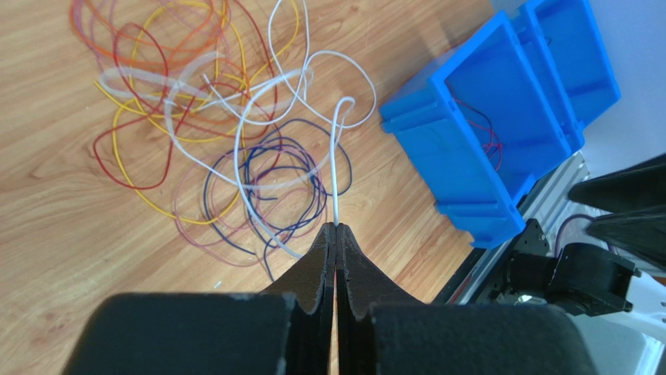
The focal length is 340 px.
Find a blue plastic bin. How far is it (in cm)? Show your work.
Position in the image: (484, 68)
Opposite edges: (424, 180), (545, 98)
Apparent size = √((545 − 424)² + (180 − 98)²) = 146 px
Physical size ≈ 17.5 cm
Distance = focal length × physical size ÷ apparent size = 340 × 17.5 ÷ 146 = 40.8 cm
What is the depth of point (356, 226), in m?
0.401
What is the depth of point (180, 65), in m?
0.314
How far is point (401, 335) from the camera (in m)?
0.031
